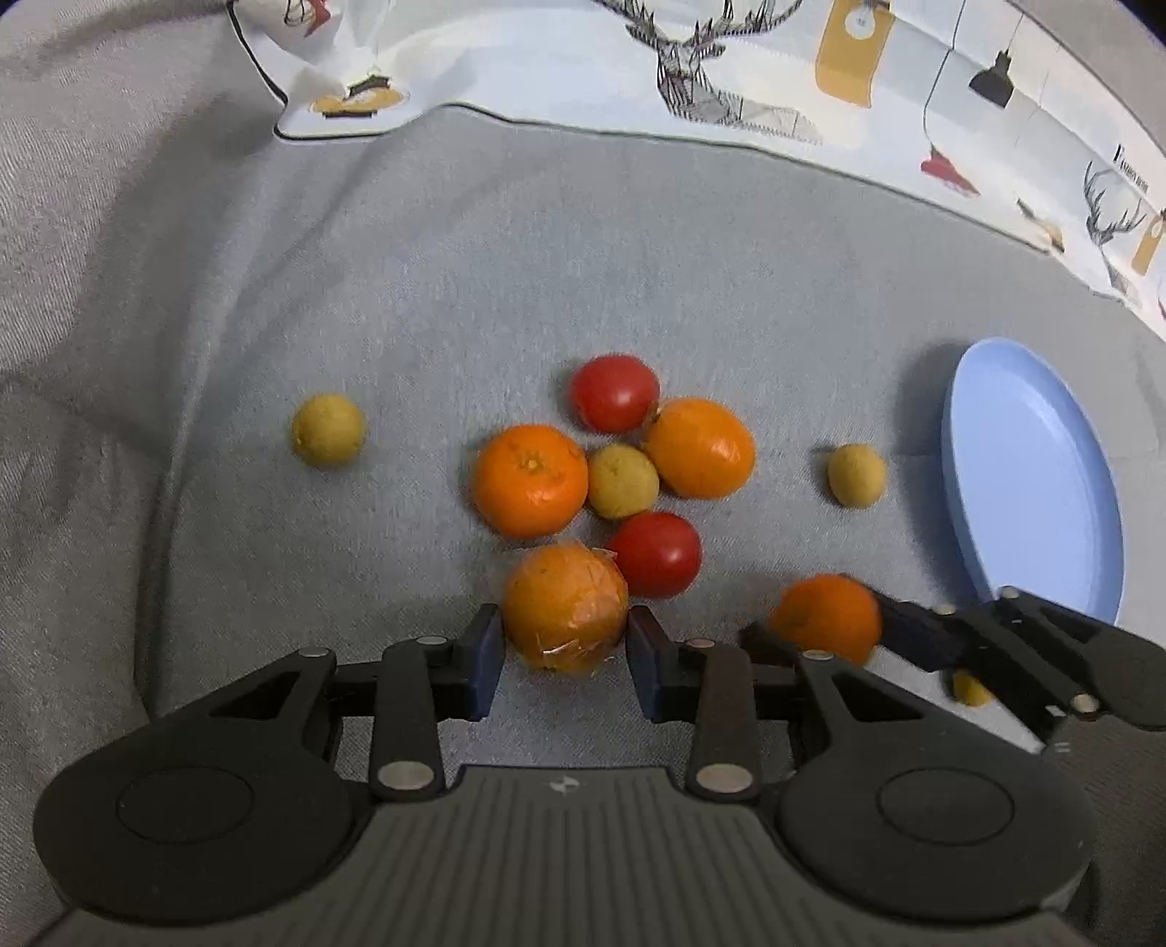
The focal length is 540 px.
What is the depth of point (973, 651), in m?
0.13
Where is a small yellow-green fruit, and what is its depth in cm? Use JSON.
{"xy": [621, 475], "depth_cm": 18.6}
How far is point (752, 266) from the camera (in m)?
0.26
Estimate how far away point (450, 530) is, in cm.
18.9
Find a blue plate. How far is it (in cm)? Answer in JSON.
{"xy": [1026, 471], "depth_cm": 24.2}
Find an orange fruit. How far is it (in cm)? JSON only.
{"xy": [702, 452], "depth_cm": 18.6}
